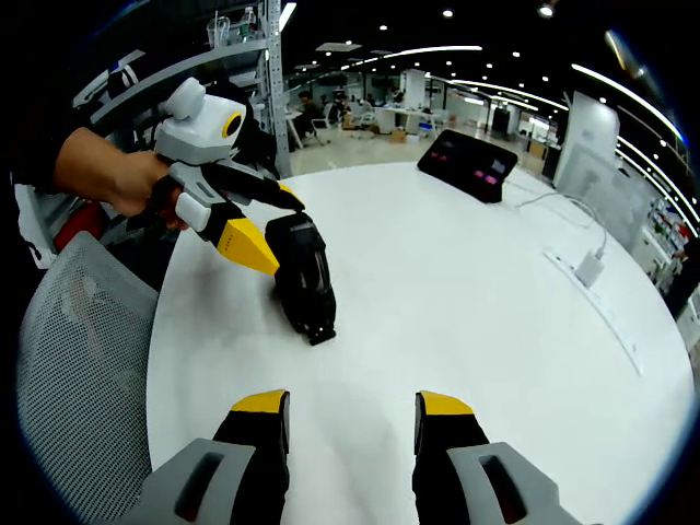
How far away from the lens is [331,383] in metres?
0.169

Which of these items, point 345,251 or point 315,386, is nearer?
point 315,386

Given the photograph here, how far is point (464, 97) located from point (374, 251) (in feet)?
19.326

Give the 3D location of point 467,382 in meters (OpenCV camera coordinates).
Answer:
(0.096, 0.085, 0.162)

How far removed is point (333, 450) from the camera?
0.429ft

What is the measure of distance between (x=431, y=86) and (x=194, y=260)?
5898 millimetres

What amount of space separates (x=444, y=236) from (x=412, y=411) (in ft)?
0.769

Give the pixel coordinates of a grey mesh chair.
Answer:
[77,362]

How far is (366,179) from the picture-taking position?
443mm

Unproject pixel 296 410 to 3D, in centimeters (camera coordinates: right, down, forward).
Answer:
(-4.2, 10.0, 15.2)

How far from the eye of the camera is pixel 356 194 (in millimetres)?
391

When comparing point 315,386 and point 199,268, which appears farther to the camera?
point 199,268

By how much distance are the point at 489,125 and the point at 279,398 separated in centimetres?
609.6

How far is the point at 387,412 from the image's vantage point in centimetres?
15.0

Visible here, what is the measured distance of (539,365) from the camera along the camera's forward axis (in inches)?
6.33

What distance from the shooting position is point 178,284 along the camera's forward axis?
0.829 feet

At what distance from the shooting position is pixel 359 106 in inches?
143.45

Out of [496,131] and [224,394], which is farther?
[496,131]
